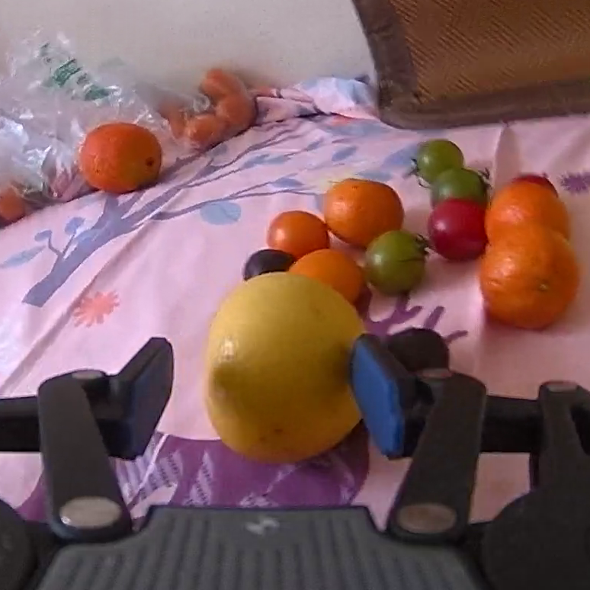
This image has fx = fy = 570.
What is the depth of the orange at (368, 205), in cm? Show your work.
Actual size ≈ 3.7 cm
Endpoints: (329, 227), (394, 191)
Apparent size = √((394 − 329)² + (227 − 191)²) = 74 px
Depth = focal length × actual size ÷ apparent size = 570 × 3.7 ÷ 74 = 28.5 cm
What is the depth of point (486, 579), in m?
0.046
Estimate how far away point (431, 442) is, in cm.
7.4
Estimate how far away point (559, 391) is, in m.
0.085
